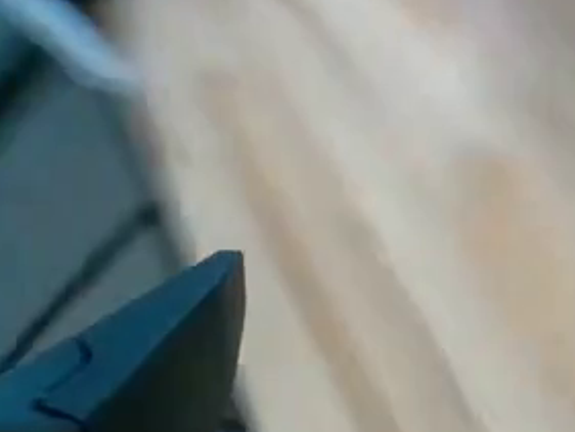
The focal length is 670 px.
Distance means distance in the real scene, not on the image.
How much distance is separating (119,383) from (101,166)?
506 millimetres

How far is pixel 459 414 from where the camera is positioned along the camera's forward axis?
0.325 metres

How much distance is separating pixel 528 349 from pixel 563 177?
84 millimetres

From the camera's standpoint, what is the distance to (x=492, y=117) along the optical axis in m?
0.339

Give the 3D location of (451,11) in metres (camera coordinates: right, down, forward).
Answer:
(0.093, -0.117, 0.365)

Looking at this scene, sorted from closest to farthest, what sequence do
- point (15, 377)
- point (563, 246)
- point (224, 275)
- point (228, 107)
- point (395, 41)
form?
1. point (15, 377)
2. point (224, 275)
3. point (563, 246)
4. point (395, 41)
5. point (228, 107)

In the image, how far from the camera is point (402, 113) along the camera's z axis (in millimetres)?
376

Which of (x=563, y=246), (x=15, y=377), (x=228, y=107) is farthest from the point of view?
(x=228, y=107)

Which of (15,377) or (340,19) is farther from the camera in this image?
(340,19)

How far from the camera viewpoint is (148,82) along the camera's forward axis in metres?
0.537

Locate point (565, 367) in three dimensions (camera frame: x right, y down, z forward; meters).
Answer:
(0.127, 0.069, 0.295)

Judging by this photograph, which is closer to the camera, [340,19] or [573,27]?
[573,27]

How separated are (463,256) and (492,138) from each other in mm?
64

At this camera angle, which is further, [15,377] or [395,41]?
[395,41]

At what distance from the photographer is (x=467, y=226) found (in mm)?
338

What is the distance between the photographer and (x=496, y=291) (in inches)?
12.69

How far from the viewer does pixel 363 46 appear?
0.403 meters

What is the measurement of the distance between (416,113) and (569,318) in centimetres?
14.0

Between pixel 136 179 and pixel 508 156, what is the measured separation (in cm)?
29.6

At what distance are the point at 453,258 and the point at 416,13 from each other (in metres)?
0.148

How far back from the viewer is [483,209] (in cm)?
33.3

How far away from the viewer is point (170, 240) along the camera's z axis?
1.591 ft

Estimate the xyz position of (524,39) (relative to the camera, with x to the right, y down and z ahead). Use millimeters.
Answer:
(125, -93, 333)
